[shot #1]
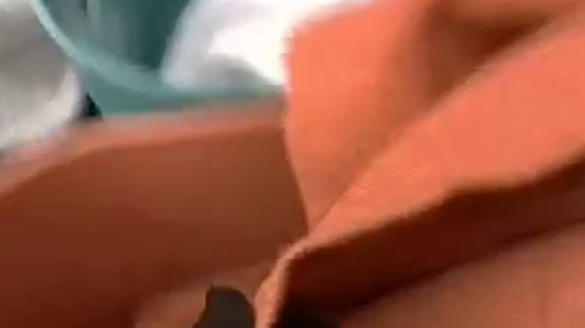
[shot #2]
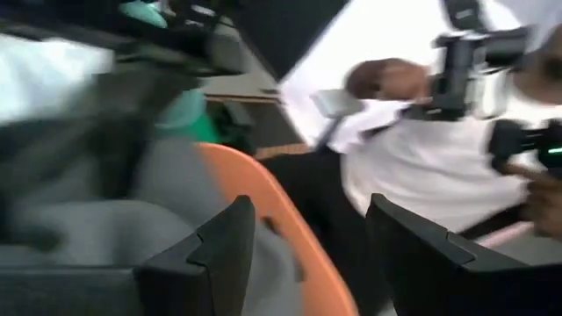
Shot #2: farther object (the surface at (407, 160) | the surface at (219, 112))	The surface at (407, 160).
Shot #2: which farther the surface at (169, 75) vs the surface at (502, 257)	The surface at (169, 75).
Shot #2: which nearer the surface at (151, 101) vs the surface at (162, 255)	The surface at (162, 255).
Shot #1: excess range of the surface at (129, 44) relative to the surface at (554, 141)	148 mm.
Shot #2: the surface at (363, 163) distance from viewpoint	839 mm.
